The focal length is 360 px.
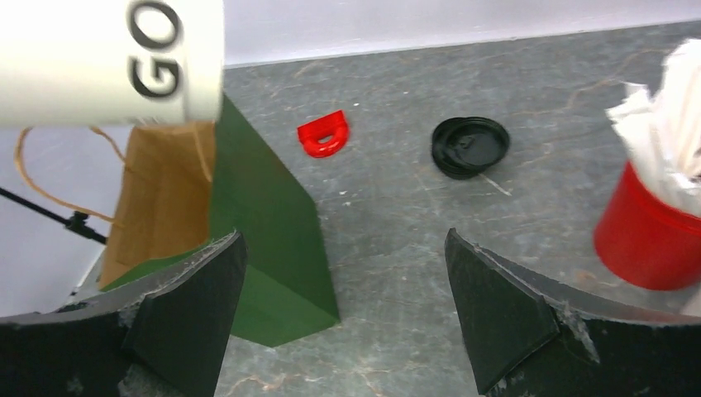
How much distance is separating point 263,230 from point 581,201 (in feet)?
1.315

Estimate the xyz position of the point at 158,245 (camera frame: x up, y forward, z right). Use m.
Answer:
(-0.047, 0.371, -0.199)

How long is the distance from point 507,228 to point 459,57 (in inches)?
14.35

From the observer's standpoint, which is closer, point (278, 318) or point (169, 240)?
point (169, 240)

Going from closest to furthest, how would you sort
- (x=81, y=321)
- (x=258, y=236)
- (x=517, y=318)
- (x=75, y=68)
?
(x=81, y=321)
(x=517, y=318)
(x=75, y=68)
(x=258, y=236)

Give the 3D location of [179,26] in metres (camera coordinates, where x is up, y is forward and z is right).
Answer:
(0.068, 0.139, -0.066)

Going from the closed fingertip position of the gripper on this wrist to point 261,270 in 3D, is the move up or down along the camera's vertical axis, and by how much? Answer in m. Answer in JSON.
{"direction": "down", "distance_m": 0.048}

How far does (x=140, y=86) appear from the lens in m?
0.140

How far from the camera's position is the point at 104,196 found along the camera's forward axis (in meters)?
0.807

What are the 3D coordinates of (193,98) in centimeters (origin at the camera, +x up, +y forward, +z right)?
(4.4, 15.4, -6.7)

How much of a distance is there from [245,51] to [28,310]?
73.4cm

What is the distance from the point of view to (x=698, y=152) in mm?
314

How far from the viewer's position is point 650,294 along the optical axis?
0.384 metres

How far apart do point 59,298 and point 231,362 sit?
500 mm

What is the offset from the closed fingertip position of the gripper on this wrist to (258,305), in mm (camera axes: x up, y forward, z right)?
(-95, 227, -94)

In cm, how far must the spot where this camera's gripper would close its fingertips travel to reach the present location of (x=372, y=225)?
40.0

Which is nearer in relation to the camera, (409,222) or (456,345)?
(456,345)

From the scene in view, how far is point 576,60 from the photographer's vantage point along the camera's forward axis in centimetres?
57.6

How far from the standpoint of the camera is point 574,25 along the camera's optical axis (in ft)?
1.996

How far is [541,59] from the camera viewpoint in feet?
1.975

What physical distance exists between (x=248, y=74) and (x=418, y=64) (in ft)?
1.442

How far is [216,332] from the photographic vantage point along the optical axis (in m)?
0.116

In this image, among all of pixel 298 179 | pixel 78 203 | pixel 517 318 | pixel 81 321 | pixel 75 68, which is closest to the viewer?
pixel 81 321

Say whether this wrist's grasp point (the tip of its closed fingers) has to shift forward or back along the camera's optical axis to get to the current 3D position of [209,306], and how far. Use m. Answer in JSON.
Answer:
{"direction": "back", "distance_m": 0.039}

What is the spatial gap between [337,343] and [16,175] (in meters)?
0.679

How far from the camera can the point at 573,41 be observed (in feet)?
1.967
